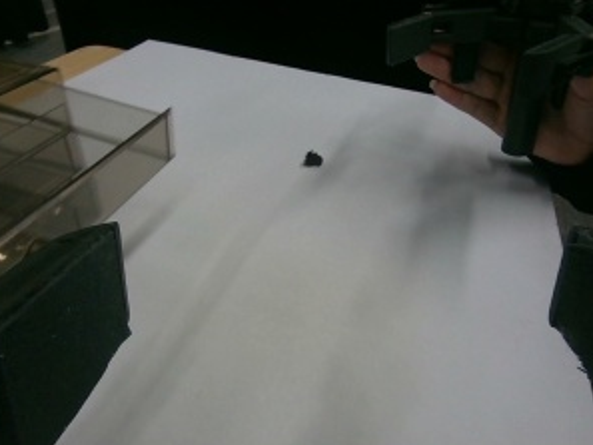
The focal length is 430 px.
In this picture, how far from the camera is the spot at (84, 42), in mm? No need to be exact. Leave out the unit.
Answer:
1292
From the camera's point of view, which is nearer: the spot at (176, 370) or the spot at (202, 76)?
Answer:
spot at (176, 370)
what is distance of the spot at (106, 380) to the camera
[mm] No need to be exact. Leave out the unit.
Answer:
212
